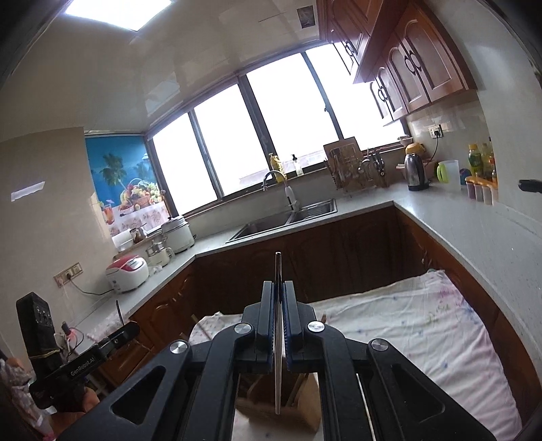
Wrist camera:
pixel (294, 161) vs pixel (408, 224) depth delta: 79.2 cm
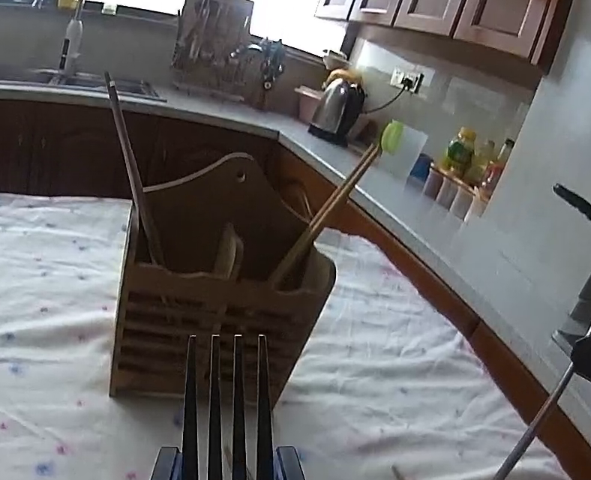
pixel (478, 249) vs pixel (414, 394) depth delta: 56.2 cm
